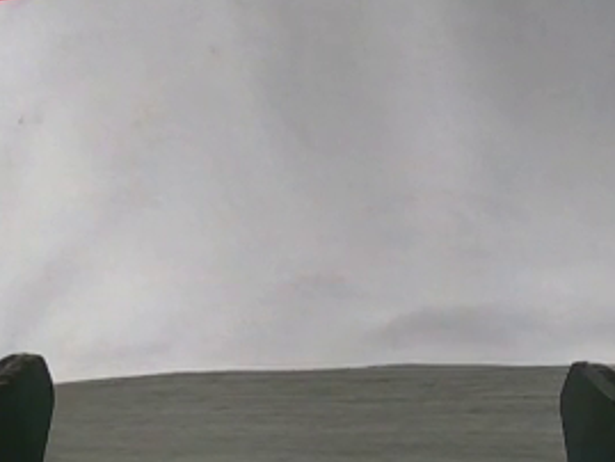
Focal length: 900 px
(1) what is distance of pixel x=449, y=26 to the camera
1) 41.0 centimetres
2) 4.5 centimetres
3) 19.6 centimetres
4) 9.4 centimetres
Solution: 3
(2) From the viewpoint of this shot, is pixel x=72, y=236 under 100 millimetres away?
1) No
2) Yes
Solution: 1
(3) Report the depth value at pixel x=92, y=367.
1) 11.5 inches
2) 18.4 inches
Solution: 1
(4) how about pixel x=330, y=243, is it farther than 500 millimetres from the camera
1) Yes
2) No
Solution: 2
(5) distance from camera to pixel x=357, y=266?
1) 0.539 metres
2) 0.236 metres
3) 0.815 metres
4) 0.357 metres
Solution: 2
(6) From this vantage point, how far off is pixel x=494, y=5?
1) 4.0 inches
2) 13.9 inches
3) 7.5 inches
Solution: 3
